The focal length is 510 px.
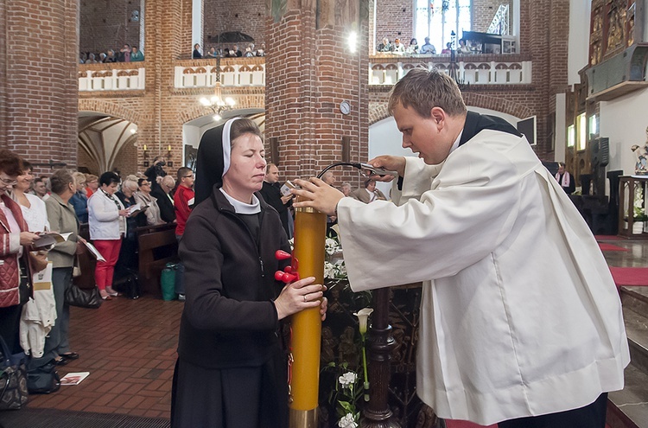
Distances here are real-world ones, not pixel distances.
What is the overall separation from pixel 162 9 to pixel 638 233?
44.9ft

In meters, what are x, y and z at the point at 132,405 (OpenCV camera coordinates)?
(-1.30, 1.31, 3.48)

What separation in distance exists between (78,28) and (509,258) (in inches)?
382

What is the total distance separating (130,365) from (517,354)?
11.8 ft

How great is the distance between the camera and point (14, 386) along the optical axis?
10.9 feet

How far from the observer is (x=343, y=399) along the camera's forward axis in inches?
101

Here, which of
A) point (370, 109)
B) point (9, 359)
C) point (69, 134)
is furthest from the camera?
point (370, 109)

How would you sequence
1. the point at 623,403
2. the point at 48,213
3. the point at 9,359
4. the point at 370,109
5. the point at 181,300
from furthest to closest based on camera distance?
the point at 370,109 → the point at 181,300 → the point at 48,213 → the point at 9,359 → the point at 623,403

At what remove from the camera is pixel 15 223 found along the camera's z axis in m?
3.40

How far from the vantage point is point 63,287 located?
4262mm

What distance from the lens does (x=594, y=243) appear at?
63.0 inches

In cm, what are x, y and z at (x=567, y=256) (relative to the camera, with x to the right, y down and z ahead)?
(74, 13, 155)

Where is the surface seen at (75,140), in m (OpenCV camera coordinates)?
(-4.29, -1.27, 8.81)

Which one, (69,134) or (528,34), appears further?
(528,34)

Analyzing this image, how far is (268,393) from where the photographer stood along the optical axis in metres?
1.80

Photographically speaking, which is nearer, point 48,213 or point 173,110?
point 48,213

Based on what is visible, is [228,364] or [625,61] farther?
[625,61]

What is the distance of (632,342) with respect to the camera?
3.32 m

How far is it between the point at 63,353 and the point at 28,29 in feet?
19.4

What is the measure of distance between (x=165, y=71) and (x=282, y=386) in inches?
589

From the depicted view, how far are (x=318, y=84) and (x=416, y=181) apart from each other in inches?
215

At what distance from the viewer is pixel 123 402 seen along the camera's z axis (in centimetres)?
353

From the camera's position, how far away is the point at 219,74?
46.9 feet
